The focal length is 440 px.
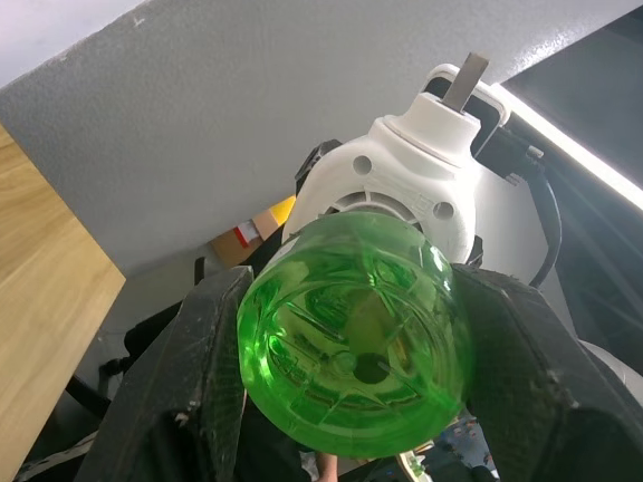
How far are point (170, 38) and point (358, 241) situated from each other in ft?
2.181

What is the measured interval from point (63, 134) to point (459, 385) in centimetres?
81.6

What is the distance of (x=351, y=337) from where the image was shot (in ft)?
0.266

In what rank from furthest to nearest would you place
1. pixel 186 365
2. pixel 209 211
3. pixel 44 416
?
1. pixel 209 211
2. pixel 44 416
3. pixel 186 365

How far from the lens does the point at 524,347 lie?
0.066 m

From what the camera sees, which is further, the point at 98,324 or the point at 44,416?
the point at 98,324

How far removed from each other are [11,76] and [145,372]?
2.428 ft

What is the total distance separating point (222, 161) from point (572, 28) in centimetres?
65.2

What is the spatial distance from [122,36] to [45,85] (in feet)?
0.473

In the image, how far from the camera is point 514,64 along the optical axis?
0.781m

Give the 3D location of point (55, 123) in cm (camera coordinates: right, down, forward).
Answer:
(-43.7, -19.4, 70.8)

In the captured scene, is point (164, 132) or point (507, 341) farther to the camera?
point (164, 132)

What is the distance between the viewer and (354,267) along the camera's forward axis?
0.260 feet

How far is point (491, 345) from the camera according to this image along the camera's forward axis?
7.4cm

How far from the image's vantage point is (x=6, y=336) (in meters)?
0.340

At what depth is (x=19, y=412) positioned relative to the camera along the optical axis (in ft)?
1.036

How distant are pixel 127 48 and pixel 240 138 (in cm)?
22.5

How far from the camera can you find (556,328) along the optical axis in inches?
2.67

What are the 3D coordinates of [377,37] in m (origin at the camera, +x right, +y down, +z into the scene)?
(0.087, -0.320, 0.691)

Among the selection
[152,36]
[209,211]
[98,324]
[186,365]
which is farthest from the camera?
[209,211]

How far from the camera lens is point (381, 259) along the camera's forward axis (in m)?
0.081

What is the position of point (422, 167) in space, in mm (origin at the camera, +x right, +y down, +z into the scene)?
(28, -21, 125)

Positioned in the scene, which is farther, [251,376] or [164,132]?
[164,132]
